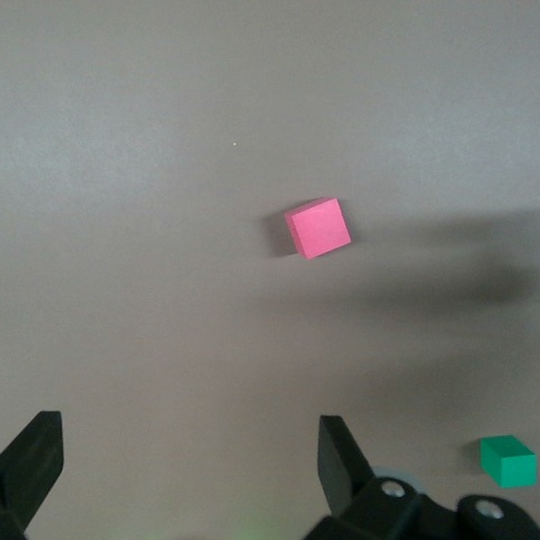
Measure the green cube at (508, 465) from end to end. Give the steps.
Physical size ≈ 7.4 cm
Edges: (508, 435), (508, 487)
Size in the image = 487 - 435 = 52 px
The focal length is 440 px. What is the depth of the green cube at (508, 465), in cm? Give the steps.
Distance from the camera = focal length × physical size / size in the image = 440 × 7.4 / 52 = 62.6 cm
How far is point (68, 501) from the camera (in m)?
0.685
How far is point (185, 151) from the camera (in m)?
0.579
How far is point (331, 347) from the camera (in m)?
0.634
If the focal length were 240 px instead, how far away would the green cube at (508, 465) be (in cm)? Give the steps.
Distance from the camera = focal length × physical size / size in the image = 240 × 7.4 / 52 = 34.2 cm
